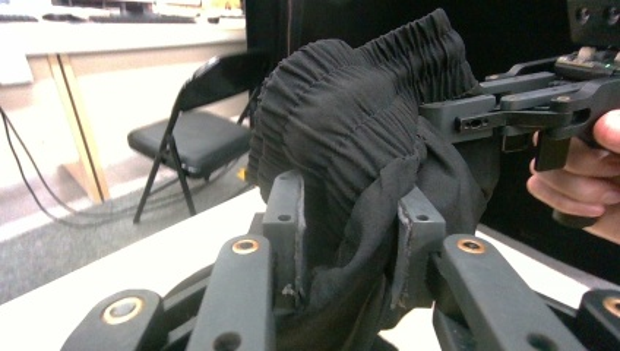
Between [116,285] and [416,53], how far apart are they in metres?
0.409

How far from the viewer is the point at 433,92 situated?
169mm

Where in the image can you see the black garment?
(351, 125)

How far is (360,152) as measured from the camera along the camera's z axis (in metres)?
0.113

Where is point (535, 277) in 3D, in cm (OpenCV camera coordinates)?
(32.8, 14.7, 45.8)

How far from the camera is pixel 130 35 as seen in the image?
1.286 m

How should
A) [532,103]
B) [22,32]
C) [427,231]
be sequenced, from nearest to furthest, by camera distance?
[427,231], [532,103], [22,32]

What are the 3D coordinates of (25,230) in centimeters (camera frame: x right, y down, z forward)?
(-114.6, 22.0, 126.8)

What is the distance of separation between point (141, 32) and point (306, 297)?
5.068 feet

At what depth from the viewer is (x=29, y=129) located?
1.156 meters

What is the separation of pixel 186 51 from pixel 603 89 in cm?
164.7

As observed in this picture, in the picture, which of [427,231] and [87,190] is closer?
[427,231]

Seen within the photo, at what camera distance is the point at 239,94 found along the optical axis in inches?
47.32

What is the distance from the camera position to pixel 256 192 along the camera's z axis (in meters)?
0.565

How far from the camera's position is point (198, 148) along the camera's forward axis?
1.153m

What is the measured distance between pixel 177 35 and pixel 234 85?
0.552 meters

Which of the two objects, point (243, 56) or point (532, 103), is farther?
point (243, 56)

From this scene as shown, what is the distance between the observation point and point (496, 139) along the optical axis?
0.575 feet
